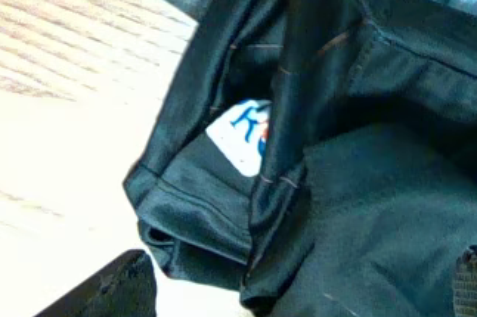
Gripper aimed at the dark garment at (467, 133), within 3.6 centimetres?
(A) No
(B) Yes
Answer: A
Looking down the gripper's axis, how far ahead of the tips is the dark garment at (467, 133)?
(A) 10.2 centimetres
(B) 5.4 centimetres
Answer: B
